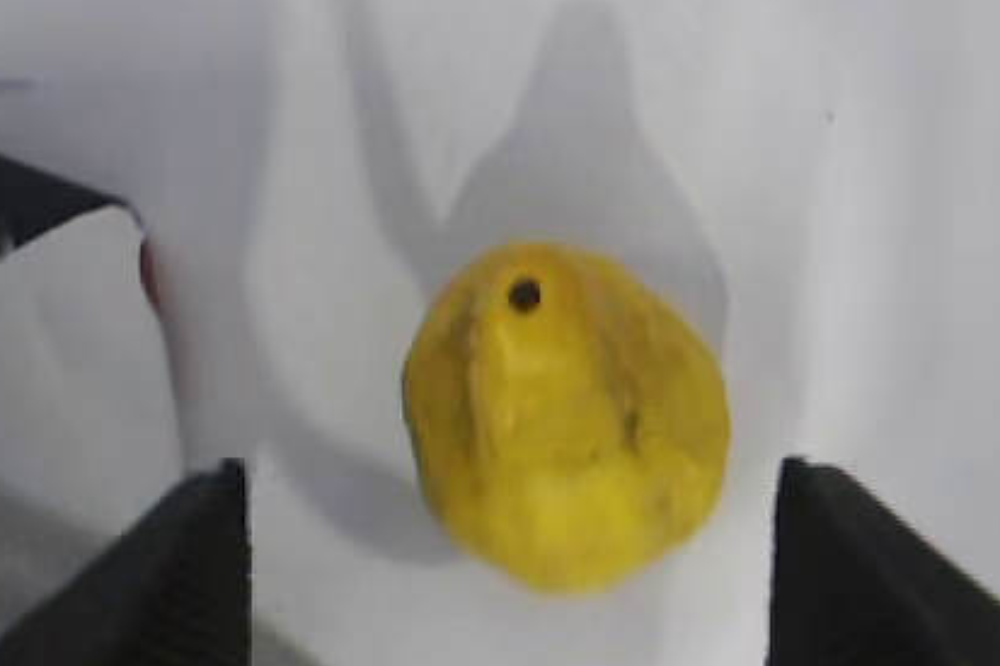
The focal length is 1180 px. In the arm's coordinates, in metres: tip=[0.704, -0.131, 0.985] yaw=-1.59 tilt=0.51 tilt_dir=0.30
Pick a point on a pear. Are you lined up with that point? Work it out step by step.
Pear: at (562, 410)
Spot straight below the gripper: (586, 462)
Gap right in the picture ≈ -0.004 m
Gap up in the picture ≈ 0.010 m
Picture right, in the arm's axes = (cos(yaw), sin(yaw)) = (cos(-1.59), sin(-1.59)) = (-0.019, -1.000)
Picture up, in the arm's axes = (-sin(yaw), cos(yaw)) = (1.000, -0.019)
Move = gap right × picture right + gap up × picture up = -0.004 × (-0.019, -1.000) + 0.010 × (1.000, -0.019) = (0.010, 0.004) m
New position = tip + move = (0.704, -0.131) + (0.010, 0.004) = (0.714, -0.127) m
Distance to move = √(0.010² + 0.004²) = 0.011 m
Lined up (within 0.02 m)? 0.011 < 0.02, so yes
